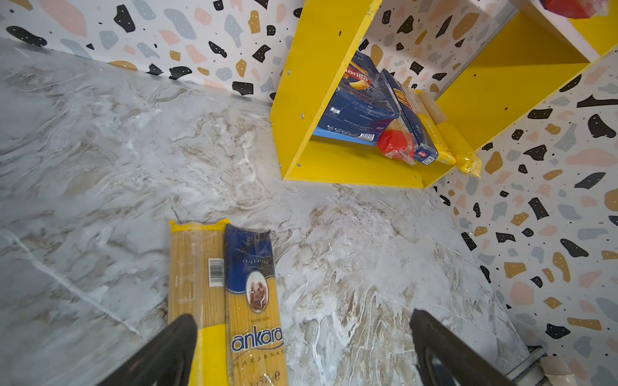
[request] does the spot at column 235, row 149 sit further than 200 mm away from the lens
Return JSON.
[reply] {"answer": true}
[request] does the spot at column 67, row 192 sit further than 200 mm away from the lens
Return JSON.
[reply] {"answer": true}
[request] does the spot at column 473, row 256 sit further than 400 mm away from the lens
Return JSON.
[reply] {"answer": true}
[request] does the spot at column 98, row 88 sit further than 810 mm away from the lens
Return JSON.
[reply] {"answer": false}
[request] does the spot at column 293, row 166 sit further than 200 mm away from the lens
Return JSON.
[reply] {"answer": true}
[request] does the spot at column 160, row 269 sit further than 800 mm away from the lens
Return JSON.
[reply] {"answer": false}
